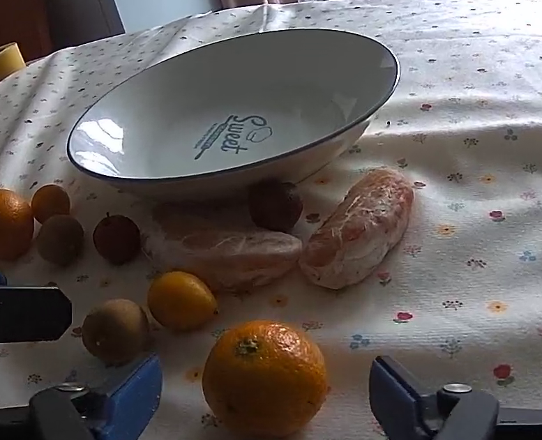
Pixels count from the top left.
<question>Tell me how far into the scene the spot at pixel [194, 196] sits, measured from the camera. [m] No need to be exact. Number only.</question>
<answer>0.26</answer>
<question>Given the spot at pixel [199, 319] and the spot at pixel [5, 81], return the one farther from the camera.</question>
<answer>spot at pixel [5, 81]</answer>
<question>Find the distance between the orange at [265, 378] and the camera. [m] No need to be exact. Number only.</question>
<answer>0.15</answer>
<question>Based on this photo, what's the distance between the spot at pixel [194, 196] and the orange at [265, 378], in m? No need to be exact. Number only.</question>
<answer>0.12</answer>
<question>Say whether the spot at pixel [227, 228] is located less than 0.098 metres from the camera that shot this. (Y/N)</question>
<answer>N</answer>
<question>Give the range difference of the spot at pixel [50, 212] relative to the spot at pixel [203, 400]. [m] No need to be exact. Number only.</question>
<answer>0.11</answer>
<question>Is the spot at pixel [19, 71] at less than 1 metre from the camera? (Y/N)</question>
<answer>Y</answer>
